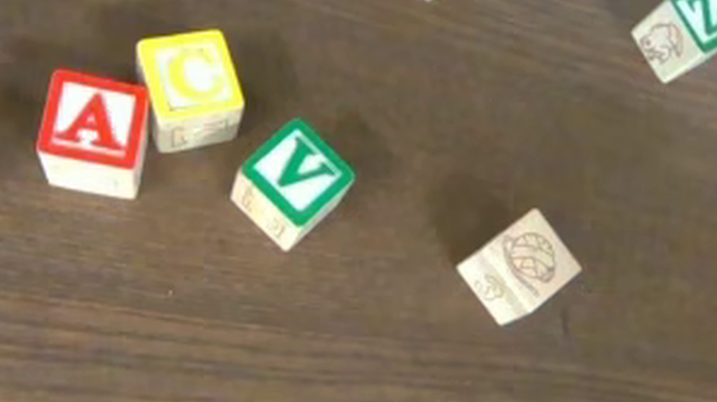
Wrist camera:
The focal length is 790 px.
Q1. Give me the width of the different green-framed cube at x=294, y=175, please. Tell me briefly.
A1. Probably around 0.037 metres.

